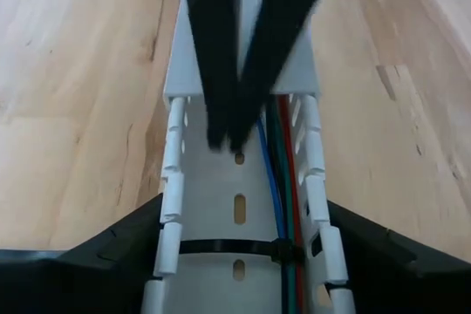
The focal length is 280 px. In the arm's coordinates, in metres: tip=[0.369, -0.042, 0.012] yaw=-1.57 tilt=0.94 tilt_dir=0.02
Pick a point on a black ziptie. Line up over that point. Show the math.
Black ziptie: at (215, 249)
Spot straight below the gripper: (240, 219)
Gap right in the image ≈ -0.010 m
Gap up in the image ≈ -0.013 m
Image right, in the arm's axes = (cos(yaw), sin(yaw)) = (cos(-1.57), sin(-1.57)) = (0.001, -1.000)
Image up, in the arm's axes = (-sin(yaw), cos(yaw)) = (1.000, 0.001)
Move = gap right × image right + gap up × image up = -0.010 × (0.001, -1.000) + (-0.013) × (1.000, 0.001) = (-0.013, 0.010) m
New position = tip + move = (0.369, -0.042) + (-0.013, 0.010) = (0.356, -0.032) m
Distance to move = √((-0.013)² + 0.010²) = 0.016 m
Lined up to begin with (within 0.02 m)? 0.016 < 0.02, so yes
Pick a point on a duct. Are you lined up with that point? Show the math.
Duct: at (173, 157)
Spot straight below the gripper: (240, 219)
Gap right in the image ≈ -0.023 m
Gap up in the image ≈ 0.005 m
Image right, in the arm's axes = (cos(yaw), sin(yaw)) = (cos(-1.57), sin(-1.57)) = (0.001, -1.000)
Image up, in the arm's axes = (-sin(yaw), cos(yaw)) = (1.000, 0.001)
Move = gap right × image right + gap up × image up = -0.023 × (0.001, -1.000) + 0.005 × (1.000, 0.001) = (0.005, 0.023) m
New position = tip + move = (0.369, -0.042) + (0.005, 0.023) = (0.374, -0.019) m
Distance to move = √(0.005² + 0.023²) = 0.024 m
Lined up (within 0.02 m)? 0.024 ≥ 0.02, so no
